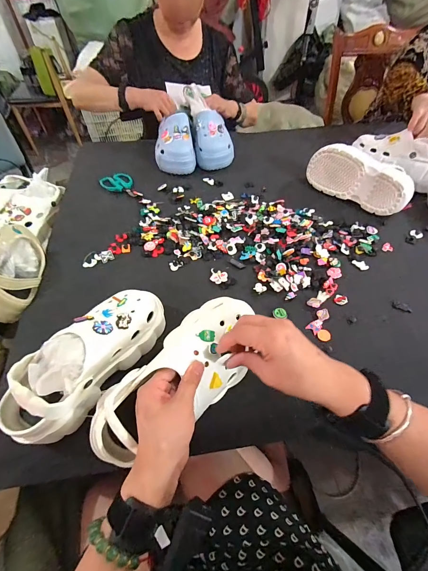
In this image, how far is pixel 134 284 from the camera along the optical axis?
1.924 feet

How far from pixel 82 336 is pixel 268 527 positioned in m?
0.416

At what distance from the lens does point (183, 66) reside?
3.233ft

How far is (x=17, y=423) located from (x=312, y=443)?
96.7cm

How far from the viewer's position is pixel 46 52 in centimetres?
198.5

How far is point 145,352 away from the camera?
465mm

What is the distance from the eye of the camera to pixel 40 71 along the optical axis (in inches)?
81.91

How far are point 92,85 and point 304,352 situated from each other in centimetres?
100.0

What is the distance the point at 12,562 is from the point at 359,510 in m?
0.966

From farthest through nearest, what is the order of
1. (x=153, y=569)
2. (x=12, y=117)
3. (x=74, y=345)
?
(x=12, y=117), (x=74, y=345), (x=153, y=569)

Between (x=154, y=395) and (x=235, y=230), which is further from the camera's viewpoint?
(x=235, y=230)

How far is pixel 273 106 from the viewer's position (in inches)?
53.68

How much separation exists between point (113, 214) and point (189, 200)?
194 millimetres

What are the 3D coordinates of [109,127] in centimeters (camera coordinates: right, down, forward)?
(-86.9, -131.9, 245.5)

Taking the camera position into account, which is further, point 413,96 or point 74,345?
point 413,96

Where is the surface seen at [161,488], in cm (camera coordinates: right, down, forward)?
(-5.0, 19.4, 25.8)

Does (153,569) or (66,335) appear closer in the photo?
(153,569)

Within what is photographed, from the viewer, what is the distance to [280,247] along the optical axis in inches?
24.69

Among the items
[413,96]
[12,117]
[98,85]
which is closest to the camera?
[413,96]

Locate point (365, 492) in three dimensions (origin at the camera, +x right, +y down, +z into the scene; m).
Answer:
(0.519, 0.706, 0.894)

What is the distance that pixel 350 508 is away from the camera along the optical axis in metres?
0.875

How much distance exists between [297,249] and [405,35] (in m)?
1.360

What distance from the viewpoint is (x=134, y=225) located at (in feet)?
2.264
